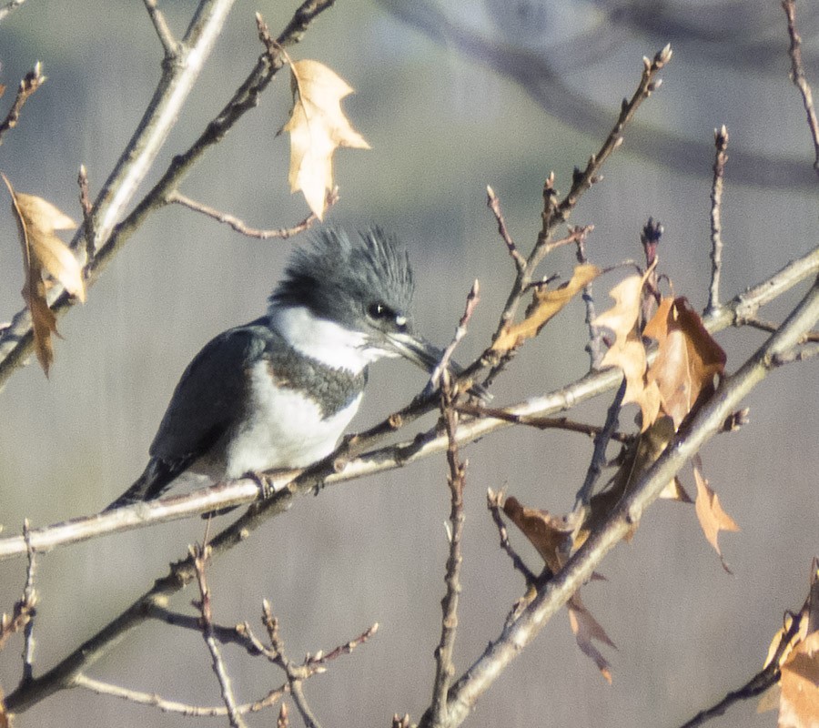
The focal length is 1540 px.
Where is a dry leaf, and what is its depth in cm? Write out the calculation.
Location: (317, 131)
Endpoints: (318, 64), (318, 218)
Apparent size = 218 - 64 = 154 px
Physical size ≈ 7.2 cm
Distance = focal length * physical size / apparent size = 1540 * 7.2 / 154 = 72.0 cm
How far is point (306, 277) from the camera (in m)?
1.029
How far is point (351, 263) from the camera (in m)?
0.994
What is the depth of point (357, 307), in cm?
99.1
